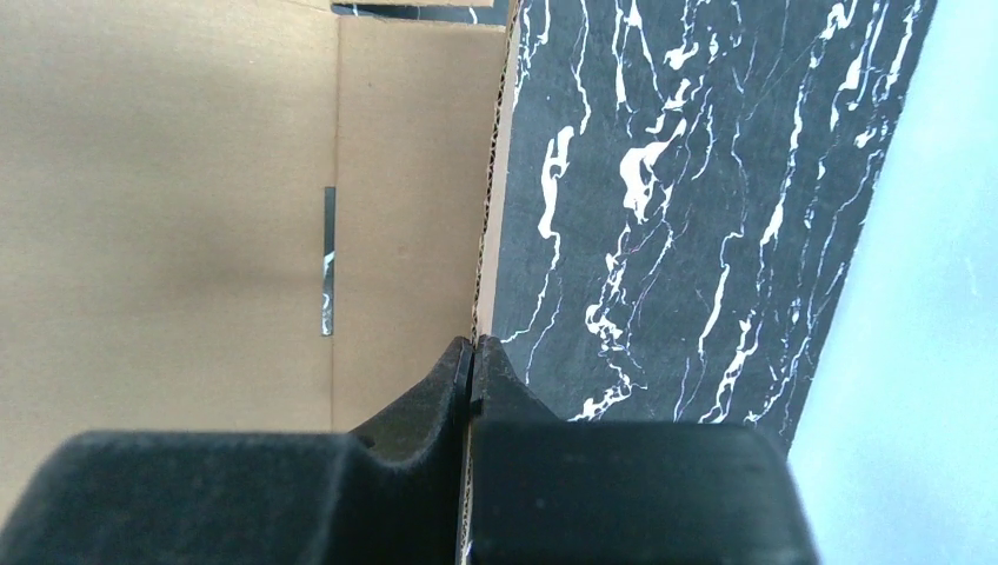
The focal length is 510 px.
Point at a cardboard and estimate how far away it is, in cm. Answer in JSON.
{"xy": [420, 67], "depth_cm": 19.1}
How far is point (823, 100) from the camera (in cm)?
32.1
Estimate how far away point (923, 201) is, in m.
0.38
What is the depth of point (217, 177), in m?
0.17
